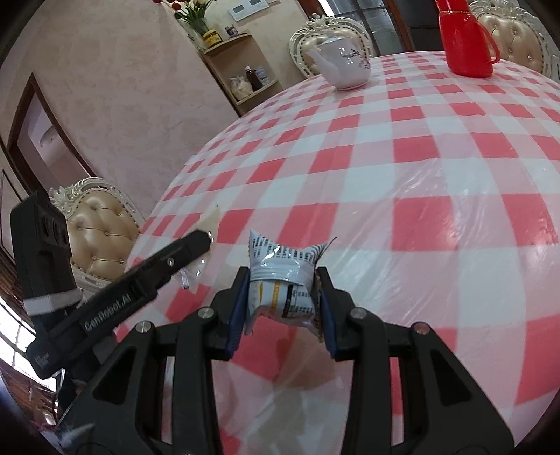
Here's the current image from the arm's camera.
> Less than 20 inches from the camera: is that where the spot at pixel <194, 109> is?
No.
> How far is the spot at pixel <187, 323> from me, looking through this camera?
2.7 inches.
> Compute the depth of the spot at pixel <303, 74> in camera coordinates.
44.5 inches.
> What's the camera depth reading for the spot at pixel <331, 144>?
11.7 inches.
